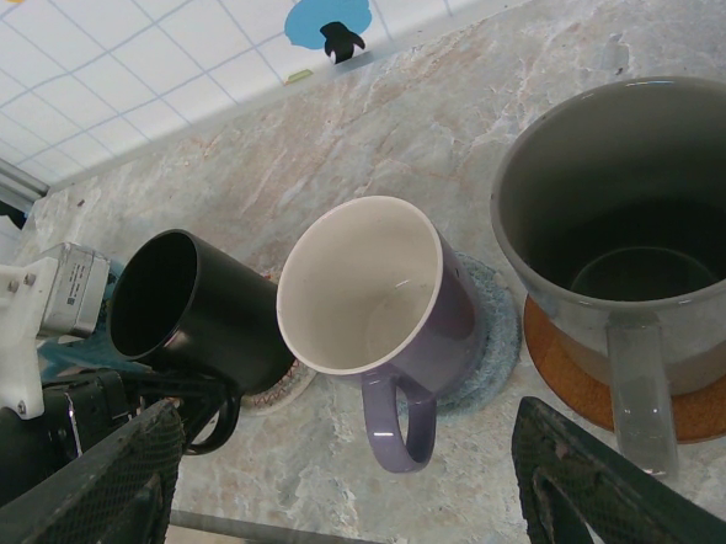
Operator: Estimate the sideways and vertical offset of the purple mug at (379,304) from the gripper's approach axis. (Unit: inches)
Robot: 0.9 in right / 3.5 in down
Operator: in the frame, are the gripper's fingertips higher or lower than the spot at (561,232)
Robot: Lower
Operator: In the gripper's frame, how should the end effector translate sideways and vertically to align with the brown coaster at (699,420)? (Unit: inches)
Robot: 5.8 in right / 3.1 in down
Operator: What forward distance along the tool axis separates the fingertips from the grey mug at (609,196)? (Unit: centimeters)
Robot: ~11.7 cm
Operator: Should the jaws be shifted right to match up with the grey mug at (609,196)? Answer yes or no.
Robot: Yes
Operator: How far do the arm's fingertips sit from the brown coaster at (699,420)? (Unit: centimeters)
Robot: ~18.5 cm
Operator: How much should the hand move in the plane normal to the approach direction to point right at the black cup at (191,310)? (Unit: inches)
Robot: 3.2 in left / 2.7 in down
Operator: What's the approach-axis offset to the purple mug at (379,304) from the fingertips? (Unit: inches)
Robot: ~7.3 in
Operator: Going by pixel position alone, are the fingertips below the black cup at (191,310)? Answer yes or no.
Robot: Yes
